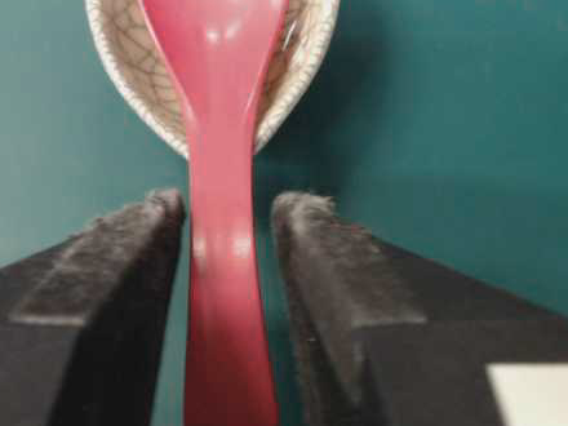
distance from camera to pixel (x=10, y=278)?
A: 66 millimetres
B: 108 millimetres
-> B
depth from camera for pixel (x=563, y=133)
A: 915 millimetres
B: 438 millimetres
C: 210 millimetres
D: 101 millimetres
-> C
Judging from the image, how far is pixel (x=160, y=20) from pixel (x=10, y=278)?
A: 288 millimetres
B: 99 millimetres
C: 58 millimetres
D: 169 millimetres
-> B
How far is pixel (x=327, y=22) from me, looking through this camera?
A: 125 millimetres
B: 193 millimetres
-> B
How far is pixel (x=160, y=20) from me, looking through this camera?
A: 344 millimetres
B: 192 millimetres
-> B
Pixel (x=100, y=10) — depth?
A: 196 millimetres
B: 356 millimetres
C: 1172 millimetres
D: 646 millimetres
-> A
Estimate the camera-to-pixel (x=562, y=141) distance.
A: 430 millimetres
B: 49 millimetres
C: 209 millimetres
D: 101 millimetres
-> C
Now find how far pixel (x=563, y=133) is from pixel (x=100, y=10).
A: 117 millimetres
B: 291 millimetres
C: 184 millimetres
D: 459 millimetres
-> A
